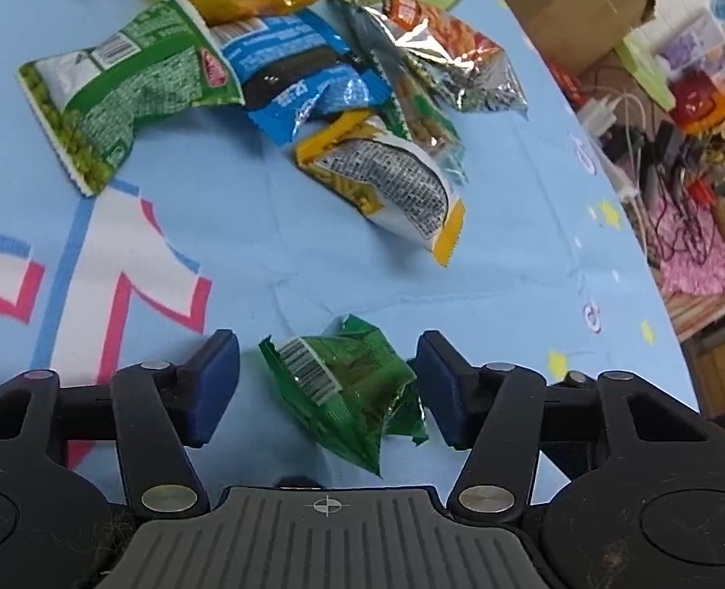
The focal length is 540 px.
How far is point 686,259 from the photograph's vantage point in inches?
42.99

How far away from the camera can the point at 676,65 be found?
1.360m

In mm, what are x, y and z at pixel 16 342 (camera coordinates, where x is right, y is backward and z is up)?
(-95, -127, -17)

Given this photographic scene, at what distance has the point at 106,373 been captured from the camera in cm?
14.2

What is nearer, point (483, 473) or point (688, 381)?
point (483, 473)

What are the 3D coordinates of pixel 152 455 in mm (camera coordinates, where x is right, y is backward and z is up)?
(-30, -73, -24)

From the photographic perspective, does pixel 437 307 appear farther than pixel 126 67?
Yes

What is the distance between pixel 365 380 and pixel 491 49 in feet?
0.718

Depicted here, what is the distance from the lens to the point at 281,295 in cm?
19.7

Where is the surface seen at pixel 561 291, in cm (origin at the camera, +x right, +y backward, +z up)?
(13.6, -35.1, -0.1)

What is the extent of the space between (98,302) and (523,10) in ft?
3.248

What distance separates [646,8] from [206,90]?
101.1cm

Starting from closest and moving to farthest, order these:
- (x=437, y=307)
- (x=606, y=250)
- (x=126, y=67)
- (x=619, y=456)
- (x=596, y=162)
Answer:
(x=619, y=456) < (x=126, y=67) < (x=437, y=307) < (x=606, y=250) < (x=596, y=162)

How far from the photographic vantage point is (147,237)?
16.9cm

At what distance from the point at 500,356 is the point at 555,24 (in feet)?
2.874

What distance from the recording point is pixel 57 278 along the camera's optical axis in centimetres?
14.2

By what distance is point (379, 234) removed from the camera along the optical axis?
0.249 metres

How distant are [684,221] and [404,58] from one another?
130.8 centimetres

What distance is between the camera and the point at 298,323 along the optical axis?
7.77 inches

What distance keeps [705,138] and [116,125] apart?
1.785 m

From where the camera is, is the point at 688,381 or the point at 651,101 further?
the point at 651,101

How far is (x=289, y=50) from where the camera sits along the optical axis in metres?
0.223

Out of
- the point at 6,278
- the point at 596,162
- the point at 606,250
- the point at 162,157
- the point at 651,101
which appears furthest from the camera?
the point at 651,101
